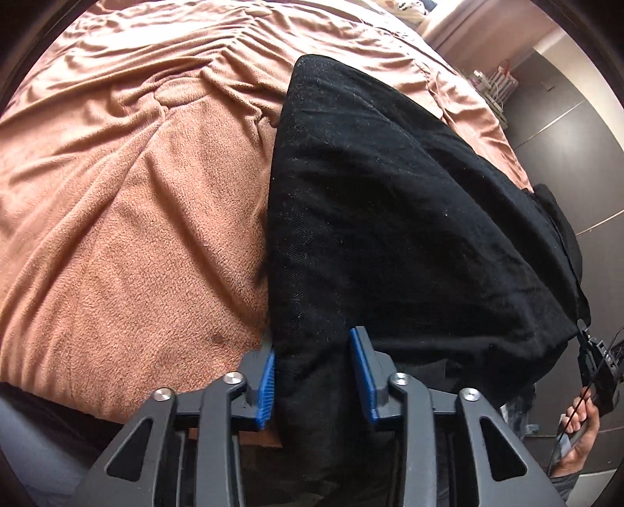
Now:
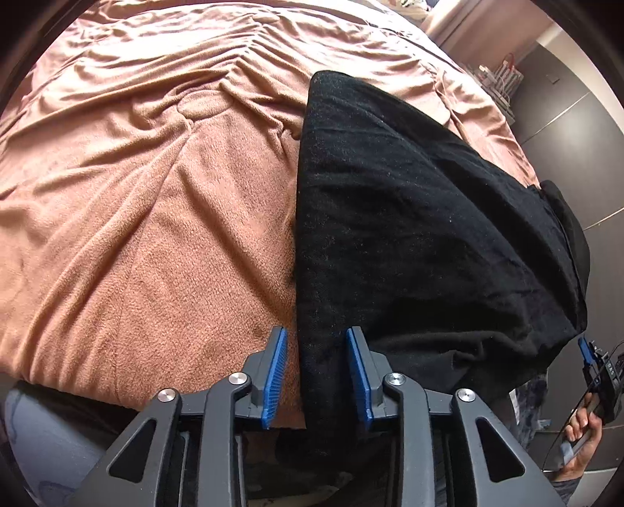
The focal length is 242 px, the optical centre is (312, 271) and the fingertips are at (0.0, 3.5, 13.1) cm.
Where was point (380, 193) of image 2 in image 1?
[369, 182]
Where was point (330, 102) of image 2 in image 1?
[313, 84]
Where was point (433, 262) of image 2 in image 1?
[427, 262]
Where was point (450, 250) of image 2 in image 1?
[446, 249]
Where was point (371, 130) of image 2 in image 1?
[360, 112]
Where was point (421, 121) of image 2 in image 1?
[413, 110]
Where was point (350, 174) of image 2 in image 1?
[333, 160]
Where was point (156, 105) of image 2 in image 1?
[133, 92]
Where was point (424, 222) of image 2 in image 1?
[418, 216]
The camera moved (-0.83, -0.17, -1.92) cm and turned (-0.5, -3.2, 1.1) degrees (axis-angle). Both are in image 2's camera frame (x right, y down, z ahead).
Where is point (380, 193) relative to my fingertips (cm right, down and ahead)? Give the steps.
Same point in image 1: (369, 182)
Lens distortion: small
Corrected for the turn = (369, 182) rotated by (0.5, 3.2, -1.1) degrees = (382, 177)
Parallax in y = 177 − 193 = -16 px
Pixels from centre = 177 − 271 = -94 px
Depth = (focal length × move down − pixels from centre × move ahead) ÷ parallax = (242 × (-0.17) − (-94) × (-1.92)) ÷ (-16) = (-41.14 − 180.48) ÷ (-16) = -221.62 ÷ (-16) = 13.9 cm
Right of the camera ≈ 4.2 cm
Down from the camera ≈ -4.7 cm
From the fingertips = (right, down, depth) − fingertips = (4.2, -4.7, 13.9) − (0.0, 3.5, 13.1) = (4.2, -8.2, 0.8) cm
Between the fingers? no
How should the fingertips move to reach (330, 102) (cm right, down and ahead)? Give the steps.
Same point in image 1: (313, 84)
Lens distortion: too large to triangulate
Depth by eye ≈ 14.7 cm
Right of the camera ≈ 1.3 cm
Down from the camera ≈ -12.5 cm
From the fingertips = (right, down, depth) − fingertips = (1.3, -12.5, 14.7) − (0.0, 3.5, 13.1) = (1.3, -16.0, 1.6) cm
Between the fingers? no
